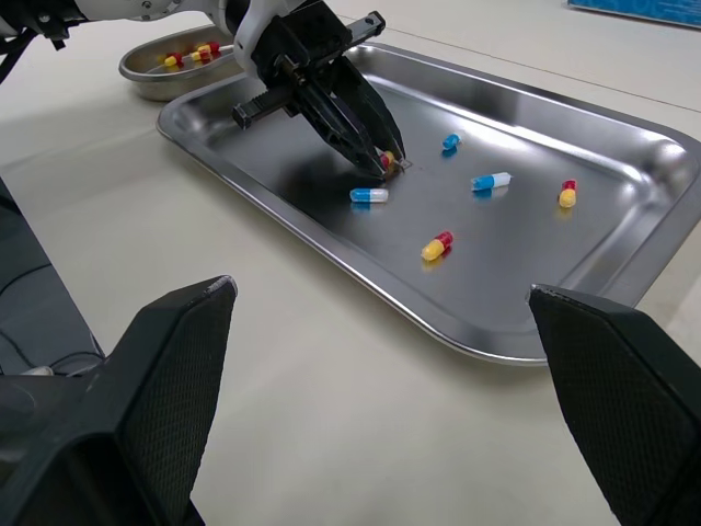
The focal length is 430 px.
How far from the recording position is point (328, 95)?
0.828ft

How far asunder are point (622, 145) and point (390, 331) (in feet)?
0.636

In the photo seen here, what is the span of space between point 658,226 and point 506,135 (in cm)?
13.8

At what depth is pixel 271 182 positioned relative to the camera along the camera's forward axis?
0.273 m

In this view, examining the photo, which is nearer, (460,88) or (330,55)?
(330,55)

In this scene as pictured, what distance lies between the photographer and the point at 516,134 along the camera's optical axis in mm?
303

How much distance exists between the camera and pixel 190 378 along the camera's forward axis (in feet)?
0.239

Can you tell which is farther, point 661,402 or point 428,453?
point 428,453

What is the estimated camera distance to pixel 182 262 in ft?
0.751

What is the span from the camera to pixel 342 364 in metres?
0.180

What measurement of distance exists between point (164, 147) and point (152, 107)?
0.074 metres

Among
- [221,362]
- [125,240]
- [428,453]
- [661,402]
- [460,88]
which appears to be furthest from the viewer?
[460,88]

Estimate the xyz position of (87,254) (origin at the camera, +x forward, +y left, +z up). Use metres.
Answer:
(0.236, 0.147, 0.006)

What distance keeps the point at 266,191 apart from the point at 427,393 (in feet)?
0.442

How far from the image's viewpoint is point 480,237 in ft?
0.756

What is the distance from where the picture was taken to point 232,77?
13.31 inches

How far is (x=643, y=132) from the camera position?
247 mm

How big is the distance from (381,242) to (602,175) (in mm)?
153

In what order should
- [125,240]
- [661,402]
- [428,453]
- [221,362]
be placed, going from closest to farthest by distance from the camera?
[661,402] < [221,362] < [428,453] < [125,240]

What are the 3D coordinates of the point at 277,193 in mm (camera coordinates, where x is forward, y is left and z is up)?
(264, 45, 44)

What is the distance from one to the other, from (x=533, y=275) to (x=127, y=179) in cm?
26.3

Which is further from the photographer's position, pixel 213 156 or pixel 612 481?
pixel 213 156

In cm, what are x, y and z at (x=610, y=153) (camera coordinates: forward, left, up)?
(26.8, -16.5, 7.0)
